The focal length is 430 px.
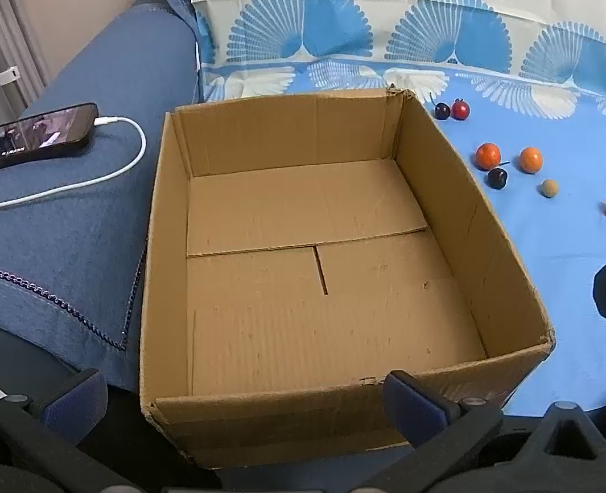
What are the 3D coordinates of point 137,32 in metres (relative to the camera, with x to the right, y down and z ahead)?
(-0.258, -0.357, 0.593)

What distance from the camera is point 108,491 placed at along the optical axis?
0.055 metres

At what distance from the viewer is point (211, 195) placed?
49.5 cm

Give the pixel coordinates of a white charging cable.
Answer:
(78,185)

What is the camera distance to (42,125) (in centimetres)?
36.5

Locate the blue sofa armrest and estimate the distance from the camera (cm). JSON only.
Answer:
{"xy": [43, 244], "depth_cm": 29.3}

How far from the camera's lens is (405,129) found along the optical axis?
19.47 inches

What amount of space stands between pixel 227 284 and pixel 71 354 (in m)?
0.175

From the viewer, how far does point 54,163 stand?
1.133ft

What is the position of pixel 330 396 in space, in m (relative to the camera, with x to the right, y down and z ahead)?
(0.018, 0.088, 0.240)

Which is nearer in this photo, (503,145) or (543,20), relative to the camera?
(503,145)

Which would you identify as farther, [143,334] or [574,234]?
[574,234]

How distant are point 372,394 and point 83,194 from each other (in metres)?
0.291

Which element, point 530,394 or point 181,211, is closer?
point 530,394

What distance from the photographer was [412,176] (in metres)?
0.501

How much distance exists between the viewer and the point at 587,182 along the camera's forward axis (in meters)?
0.562

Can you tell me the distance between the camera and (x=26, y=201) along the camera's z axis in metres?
0.305

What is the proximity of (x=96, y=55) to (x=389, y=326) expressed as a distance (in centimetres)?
53.9

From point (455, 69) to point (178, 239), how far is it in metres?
0.657

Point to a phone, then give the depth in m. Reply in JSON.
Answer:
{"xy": [29, 140], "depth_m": 0.348}
